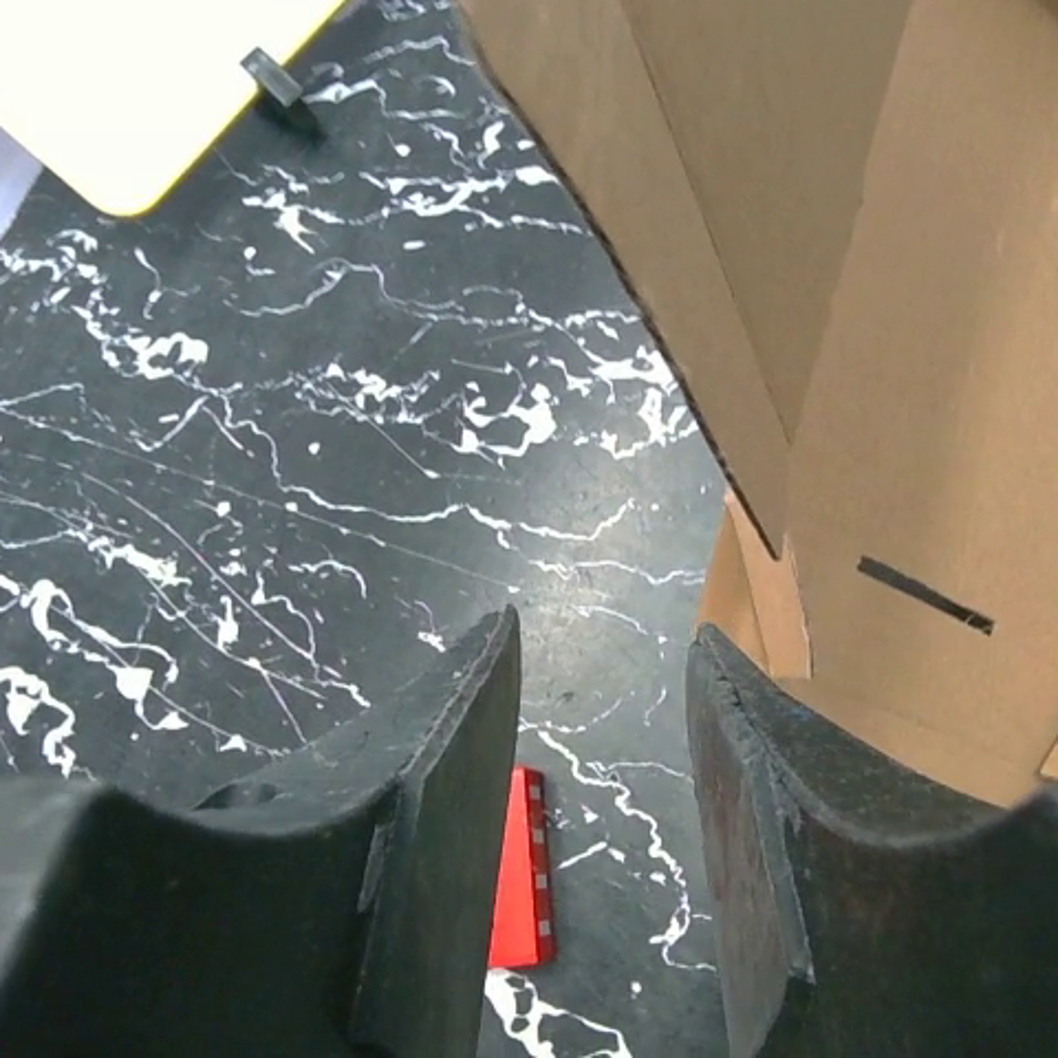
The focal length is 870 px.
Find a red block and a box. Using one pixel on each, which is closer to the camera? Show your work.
Red block: pixel (525, 942), depth ≈ 25.7 cm
Box: pixel (931, 243), depth ≈ 21.6 cm
Comparison: 21.6 < 25.7
Closer to the camera: box
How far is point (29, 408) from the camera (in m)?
0.436
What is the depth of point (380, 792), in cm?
7.4
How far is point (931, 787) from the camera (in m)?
0.079
